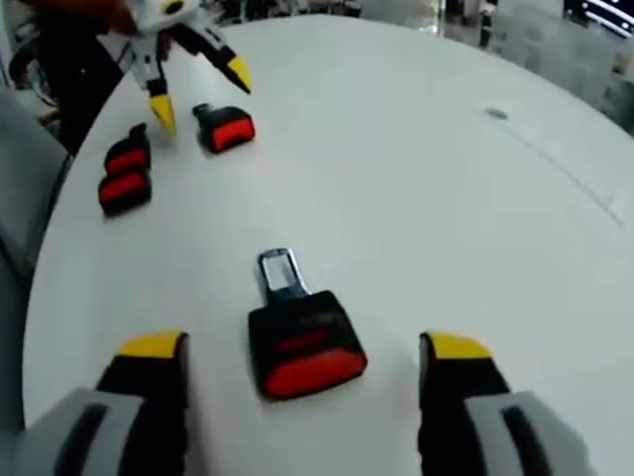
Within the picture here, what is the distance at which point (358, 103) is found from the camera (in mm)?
355

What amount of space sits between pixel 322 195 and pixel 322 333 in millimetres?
132

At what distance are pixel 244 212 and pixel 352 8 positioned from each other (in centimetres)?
553.3

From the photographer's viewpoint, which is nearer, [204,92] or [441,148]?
[441,148]

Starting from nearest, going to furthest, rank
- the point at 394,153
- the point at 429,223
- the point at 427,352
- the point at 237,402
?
the point at 427,352, the point at 237,402, the point at 429,223, the point at 394,153

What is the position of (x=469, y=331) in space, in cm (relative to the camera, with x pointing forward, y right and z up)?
(14.8, 9.3, -5.8)

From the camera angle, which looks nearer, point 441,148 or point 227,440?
point 227,440

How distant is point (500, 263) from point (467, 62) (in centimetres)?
67.2

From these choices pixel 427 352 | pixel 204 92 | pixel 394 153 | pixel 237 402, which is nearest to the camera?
pixel 427 352

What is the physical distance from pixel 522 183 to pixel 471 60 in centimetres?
61.8

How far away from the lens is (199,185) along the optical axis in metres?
0.242

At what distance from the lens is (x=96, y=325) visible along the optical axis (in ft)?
0.477

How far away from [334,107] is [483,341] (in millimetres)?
319

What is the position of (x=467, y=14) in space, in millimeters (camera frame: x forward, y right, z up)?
(3489, 2949, 3983)

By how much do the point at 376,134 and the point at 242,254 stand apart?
0.203 m

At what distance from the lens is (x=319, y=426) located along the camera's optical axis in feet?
0.389

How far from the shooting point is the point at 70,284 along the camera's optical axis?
0.164m

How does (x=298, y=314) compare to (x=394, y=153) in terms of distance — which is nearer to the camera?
(x=298, y=314)

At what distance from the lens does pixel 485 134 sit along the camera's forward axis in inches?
12.07

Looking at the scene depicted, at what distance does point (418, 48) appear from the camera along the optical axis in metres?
0.645

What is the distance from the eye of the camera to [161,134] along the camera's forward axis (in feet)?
1.047

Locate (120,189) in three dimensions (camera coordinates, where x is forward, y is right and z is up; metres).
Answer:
(0.204, -0.171, 0.039)

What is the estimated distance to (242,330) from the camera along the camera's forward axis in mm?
154
